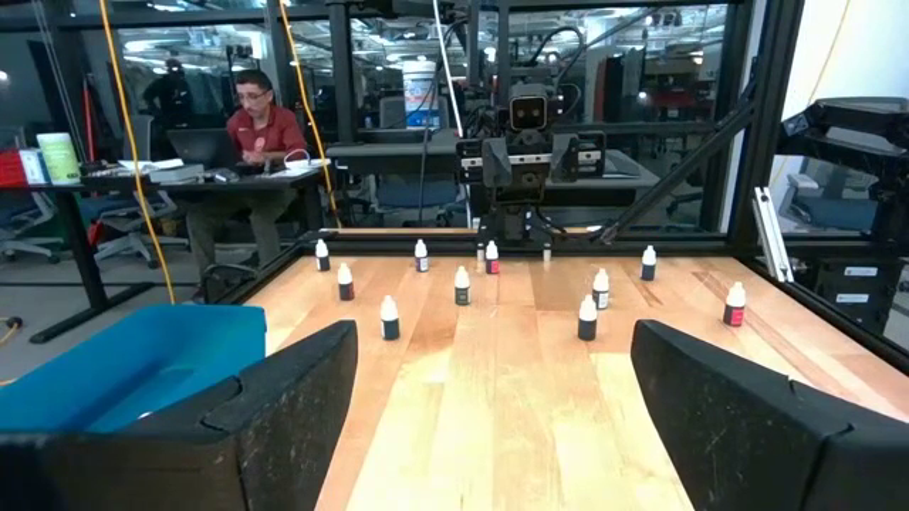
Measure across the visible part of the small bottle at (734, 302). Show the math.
Real span ≈ 5.0 cm
Opposite edges: (732, 326), (737, 282)
Span in pixels = √((737 - 732)² + (326 - 282)²) = 44 px
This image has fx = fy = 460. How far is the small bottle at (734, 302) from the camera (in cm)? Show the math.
Depth = focal length × real span / span in pixels = 460 × 5.0 / 44 = 52.3 cm
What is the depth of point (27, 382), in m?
0.322
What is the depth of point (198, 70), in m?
3.140
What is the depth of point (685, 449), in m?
0.086
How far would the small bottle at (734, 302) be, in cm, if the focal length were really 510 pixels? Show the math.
Depth = focal length × real span / span in pixels = 510 × 5.0 / 44 = 58.0 cm
